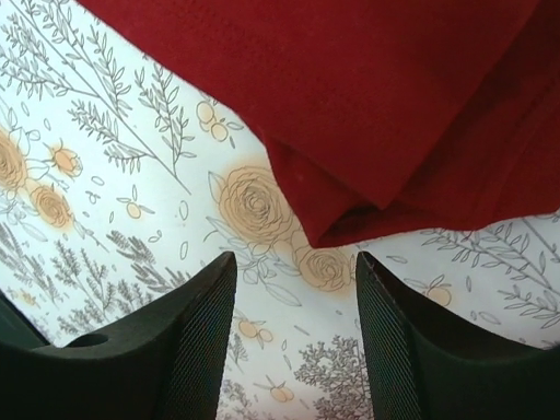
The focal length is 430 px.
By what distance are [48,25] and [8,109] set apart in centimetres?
6.3

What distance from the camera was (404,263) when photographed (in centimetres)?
18.2

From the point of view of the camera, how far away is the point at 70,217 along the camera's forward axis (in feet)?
0.851

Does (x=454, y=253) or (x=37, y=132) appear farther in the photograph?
(x=37, y=132)

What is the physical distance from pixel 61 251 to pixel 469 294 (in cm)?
24.0

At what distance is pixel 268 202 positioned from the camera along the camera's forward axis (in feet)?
0.648

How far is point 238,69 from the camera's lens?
0.149m

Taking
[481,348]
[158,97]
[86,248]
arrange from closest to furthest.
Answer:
[481,348] < [158,97] < [86,248]

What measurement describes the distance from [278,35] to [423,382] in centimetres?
11.6

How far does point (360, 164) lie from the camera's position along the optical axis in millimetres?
147

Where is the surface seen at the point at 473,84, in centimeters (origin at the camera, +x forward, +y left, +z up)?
(12.8, -5.9, 3.8)

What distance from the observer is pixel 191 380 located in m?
0.090

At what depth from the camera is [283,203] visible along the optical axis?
19.4 cm

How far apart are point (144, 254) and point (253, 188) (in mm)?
88

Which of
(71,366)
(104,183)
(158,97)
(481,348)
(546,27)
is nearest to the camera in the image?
(71,366)

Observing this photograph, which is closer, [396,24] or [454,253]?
[396,24]

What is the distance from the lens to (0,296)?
33.5 centimetres

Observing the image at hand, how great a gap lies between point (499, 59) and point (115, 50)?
160 mm

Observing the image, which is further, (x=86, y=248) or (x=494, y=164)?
(x=86, y=248)

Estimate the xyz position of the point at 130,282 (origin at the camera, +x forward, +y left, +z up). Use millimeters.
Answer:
(263, 90, -44)

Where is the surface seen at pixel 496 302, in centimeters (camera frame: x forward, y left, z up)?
(17.2, -8.9, -3.8)

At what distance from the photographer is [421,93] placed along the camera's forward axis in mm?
134

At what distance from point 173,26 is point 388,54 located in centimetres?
7.5
